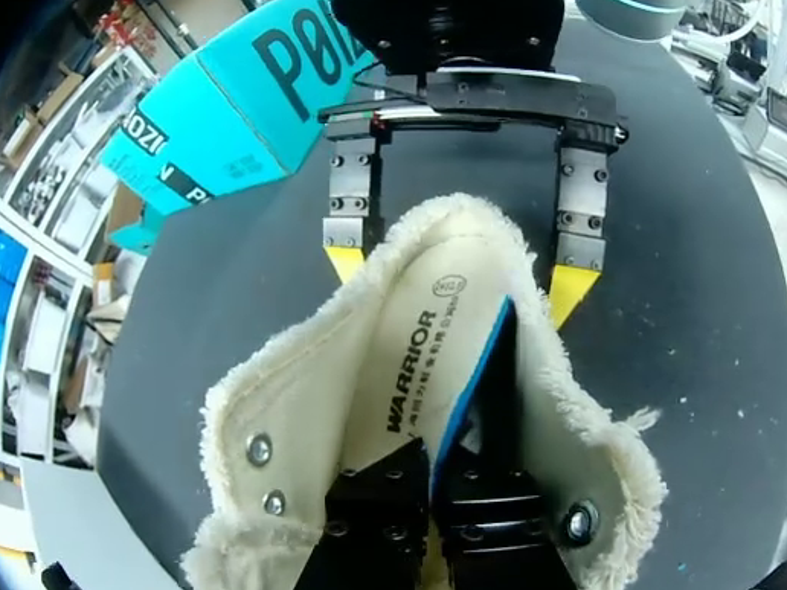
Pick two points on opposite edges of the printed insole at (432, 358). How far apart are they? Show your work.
Physical size ≈ 4.1 cm
Edges: (373, 335), (478, 377)
Apparent size = √((478 - 373)² + (377 - 335)²) = 113 px
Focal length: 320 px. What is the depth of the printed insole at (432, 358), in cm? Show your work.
Distance = focal length × physical size / apparent size = 320 × 4.1 / 113 = 11.6 cm
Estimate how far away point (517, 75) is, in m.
0.091
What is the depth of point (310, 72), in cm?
22.5
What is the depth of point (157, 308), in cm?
24.9
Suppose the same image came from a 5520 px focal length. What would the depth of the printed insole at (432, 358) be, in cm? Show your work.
Distance = focal length × physical size / apparent size = 5520 × 4.1 / 113 = 200.3 cm
